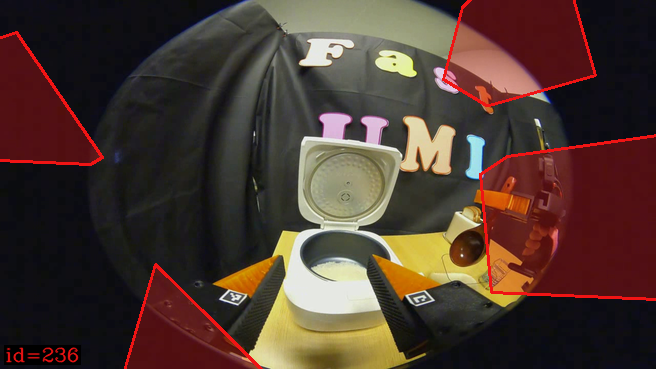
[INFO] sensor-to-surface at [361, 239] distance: 38.4cm.
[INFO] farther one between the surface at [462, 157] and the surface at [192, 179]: The surface at [462, 157].
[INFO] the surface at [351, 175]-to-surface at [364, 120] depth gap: 29.1cm.
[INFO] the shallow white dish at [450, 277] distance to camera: 35.8cm.
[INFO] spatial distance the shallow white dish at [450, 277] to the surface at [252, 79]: 114.0cm.
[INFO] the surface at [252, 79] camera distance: 48.5cm.
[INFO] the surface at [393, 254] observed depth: 31.2cm.
